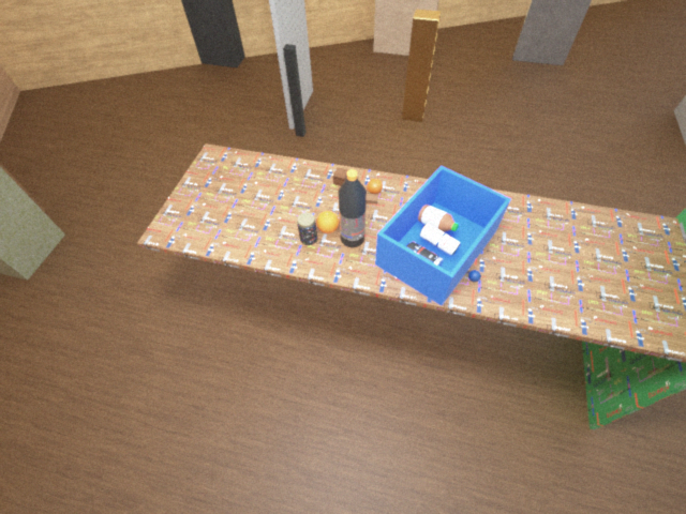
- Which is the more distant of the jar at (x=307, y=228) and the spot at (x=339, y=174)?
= spot at (x=339, y=174)
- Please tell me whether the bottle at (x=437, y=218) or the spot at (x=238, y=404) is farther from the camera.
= spot at (x=238, y=404)
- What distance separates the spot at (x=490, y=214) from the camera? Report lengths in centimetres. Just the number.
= 138
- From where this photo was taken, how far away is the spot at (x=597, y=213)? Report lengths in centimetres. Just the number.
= 147
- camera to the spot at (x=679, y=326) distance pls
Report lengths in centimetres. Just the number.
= 121
